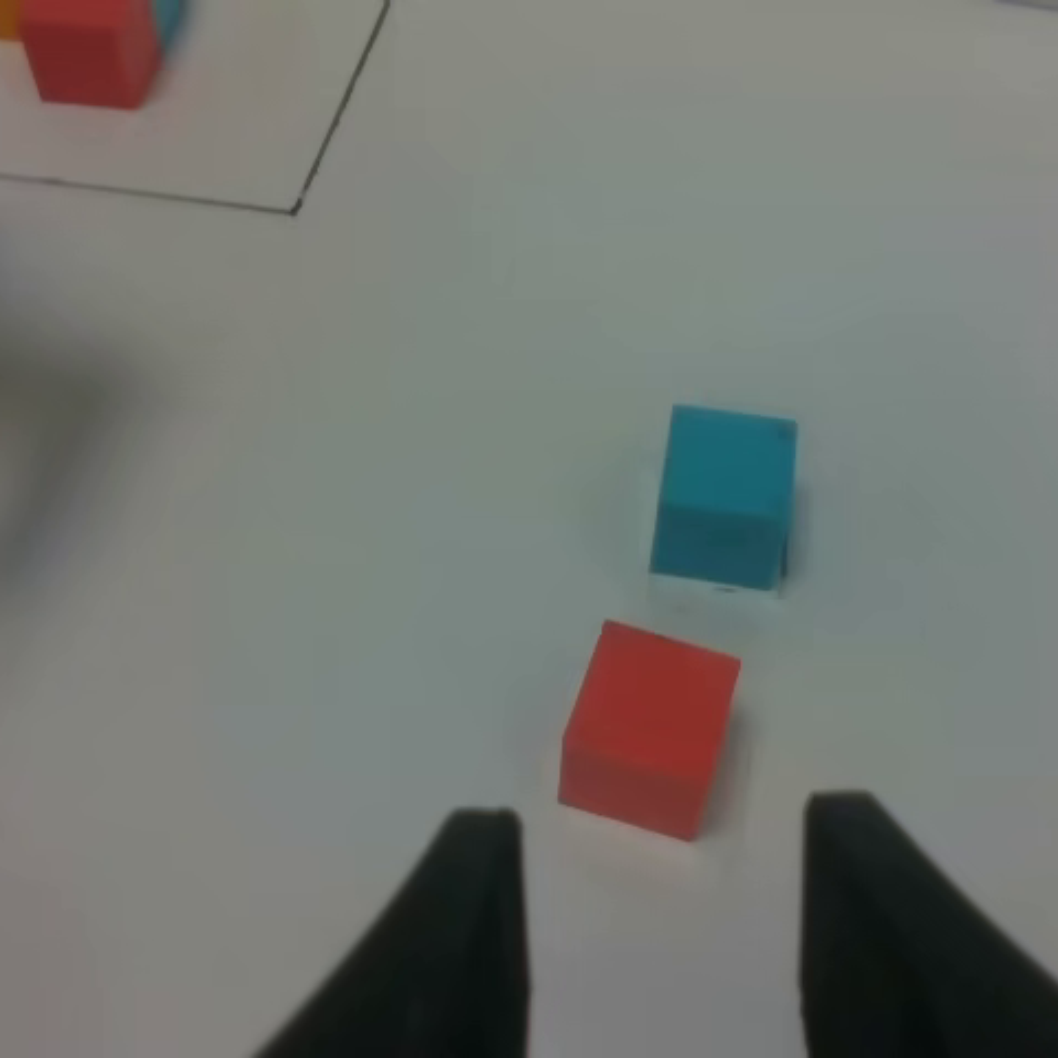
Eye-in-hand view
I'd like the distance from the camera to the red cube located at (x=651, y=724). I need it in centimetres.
36.3 cm
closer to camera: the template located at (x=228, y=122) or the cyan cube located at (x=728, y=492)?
the cyan cube
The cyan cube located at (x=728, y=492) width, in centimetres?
4.2 cm
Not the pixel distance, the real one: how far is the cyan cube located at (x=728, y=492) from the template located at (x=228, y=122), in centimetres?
29.2 cm
